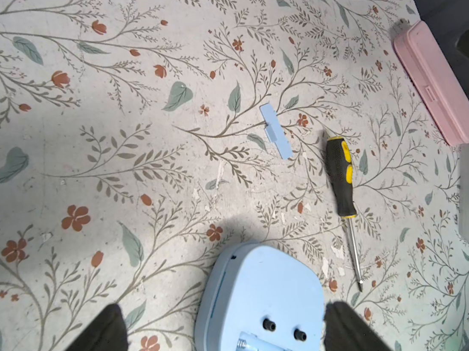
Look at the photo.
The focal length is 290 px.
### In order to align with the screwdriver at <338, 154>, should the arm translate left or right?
right

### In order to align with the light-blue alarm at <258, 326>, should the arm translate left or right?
right

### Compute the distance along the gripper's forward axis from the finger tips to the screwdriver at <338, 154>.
0.211 meters

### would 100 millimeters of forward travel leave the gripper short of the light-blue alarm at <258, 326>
no

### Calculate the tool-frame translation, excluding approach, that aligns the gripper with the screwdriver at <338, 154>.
0.124 meters right, then 0.049 meters down

